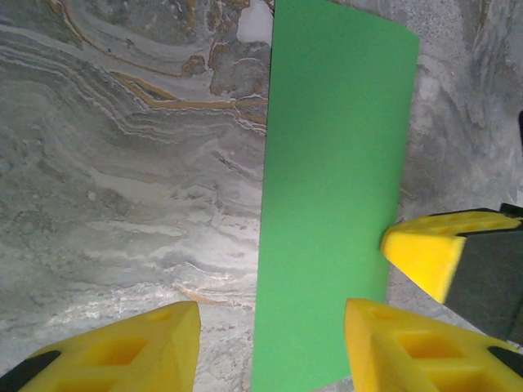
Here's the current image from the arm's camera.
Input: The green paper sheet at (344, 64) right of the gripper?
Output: Yes
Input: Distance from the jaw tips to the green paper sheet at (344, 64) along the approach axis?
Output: The green paper sheet at (344, 64): 102 millimeters.
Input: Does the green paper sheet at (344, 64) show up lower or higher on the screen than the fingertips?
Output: The green paper sheet at (344, 64) is higher in the shot.
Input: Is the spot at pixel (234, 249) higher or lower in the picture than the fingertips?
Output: In the picture, the spot at pixel (234, 249) appears higher than the fingertips.
